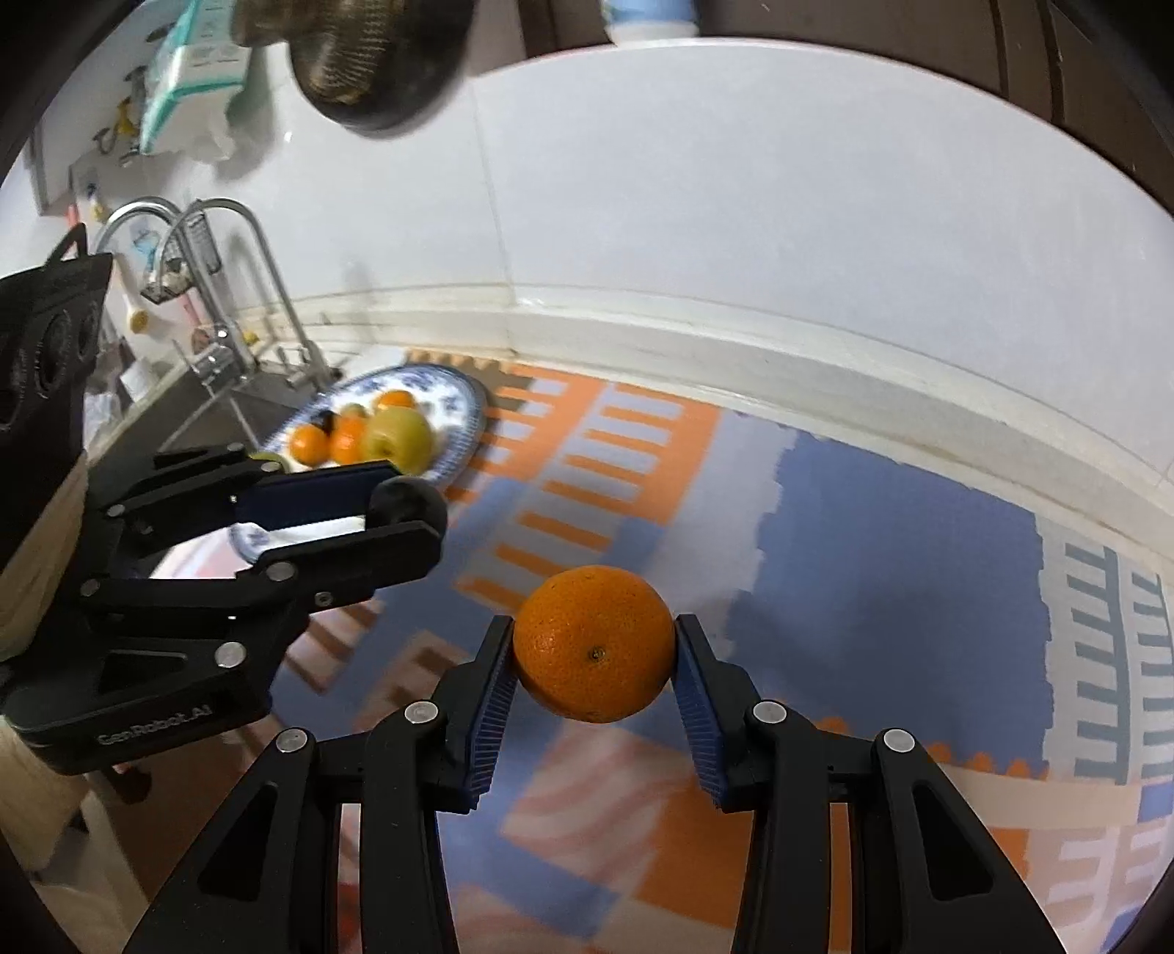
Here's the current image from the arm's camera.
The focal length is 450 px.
For a 9.8 centimeters opening, is the orange at x=593, y=634 narrow enough? (Y/N)
Answer:
Y
